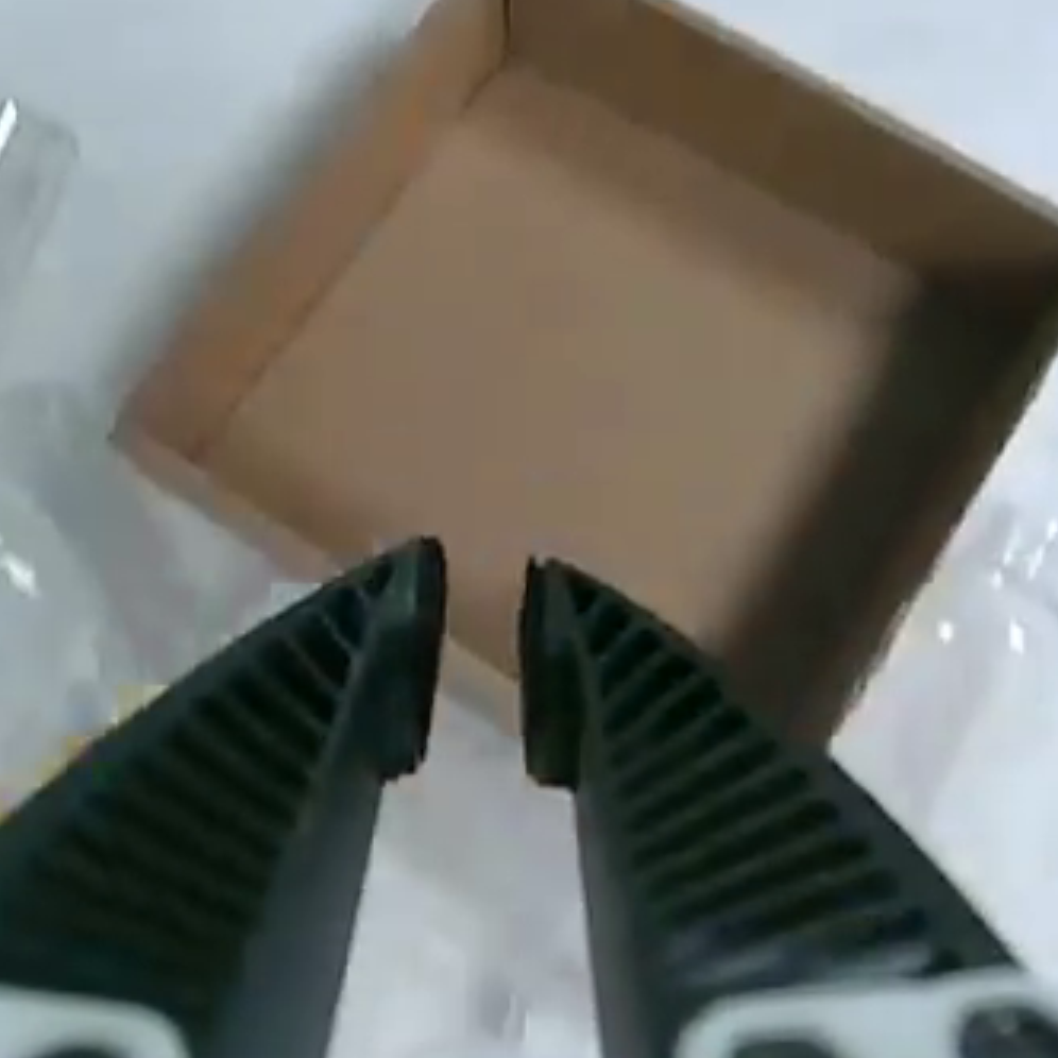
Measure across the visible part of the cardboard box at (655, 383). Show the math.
Physical span ~ 16.9 cm
Endpoints: (310, 176), (935, 552)
Span in the image = sqrt((935 - 310)**2 + (552 - 176)**2) = 729 px
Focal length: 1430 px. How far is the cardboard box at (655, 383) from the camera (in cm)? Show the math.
Depth = focal length * physical span / span in the image = 1430 * 16.9 / 729 = 33.2 cm
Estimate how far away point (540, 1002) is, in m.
0.32
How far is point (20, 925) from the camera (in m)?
0.09
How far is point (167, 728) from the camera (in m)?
0.10
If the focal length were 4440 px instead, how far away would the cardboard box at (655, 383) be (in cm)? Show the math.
Depth = focal length * physical span / span in the image = 4440 * 16.9 / 729 = 102.9 cm
